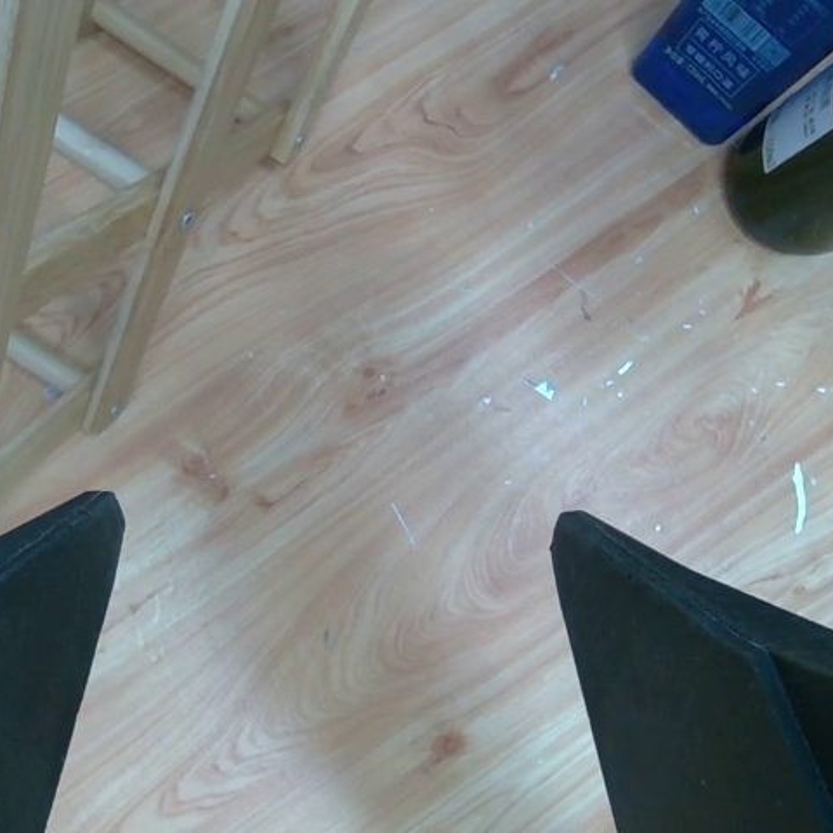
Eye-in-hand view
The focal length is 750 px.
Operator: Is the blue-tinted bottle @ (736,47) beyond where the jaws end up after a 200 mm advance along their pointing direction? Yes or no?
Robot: Yes.
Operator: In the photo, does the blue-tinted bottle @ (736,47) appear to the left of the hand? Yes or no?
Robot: No.
